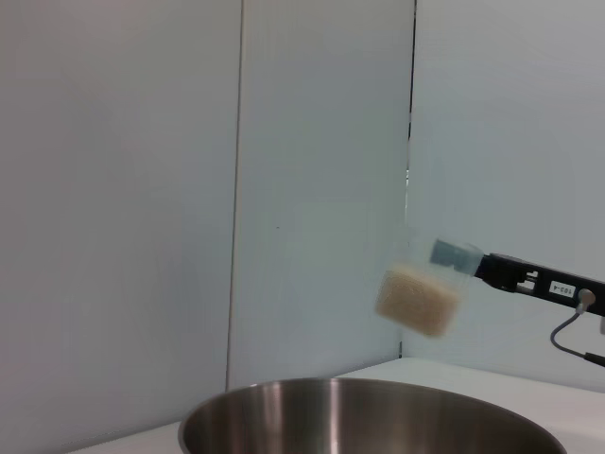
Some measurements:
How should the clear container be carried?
Keep it steady to avoid spilling

Is the spot at pixel (425, 26) further back in the scene than the spot at pixel (91, 168)? True or false?
true

What's the range from the camera to the spot at pixel (167, 257)?
roughly 23.3 in

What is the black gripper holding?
A clear container with tan contents

what depth is the wall located at (285, 189) at
roughly 28.9 in

What's the length of the vector from the spot at pixel (601, 196) to the wall located at (285, 189)?
roughly 16.8 in

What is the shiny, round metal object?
A large metal bowl or pot

